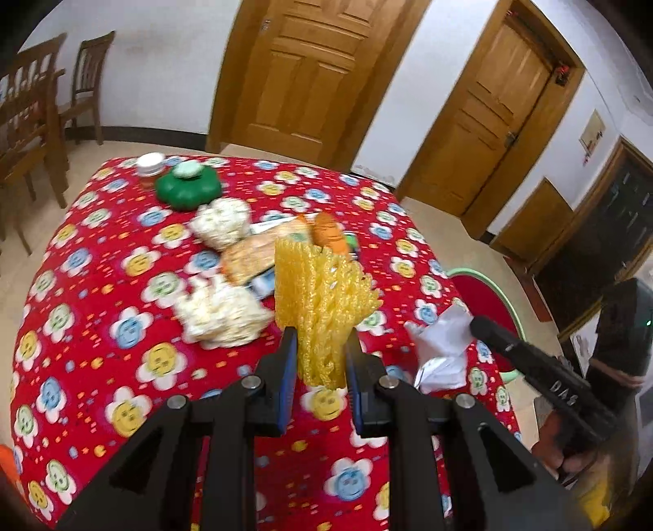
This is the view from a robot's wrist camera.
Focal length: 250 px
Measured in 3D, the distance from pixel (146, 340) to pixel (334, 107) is 1.70 m.
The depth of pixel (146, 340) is 0.16 m.
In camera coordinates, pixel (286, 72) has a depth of 1.23 m.
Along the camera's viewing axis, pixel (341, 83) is 1.29 m out.
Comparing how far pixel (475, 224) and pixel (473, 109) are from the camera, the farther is pixel (475, 224).
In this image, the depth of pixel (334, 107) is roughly 1.41 m.
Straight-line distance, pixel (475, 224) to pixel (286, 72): 1.95 m.
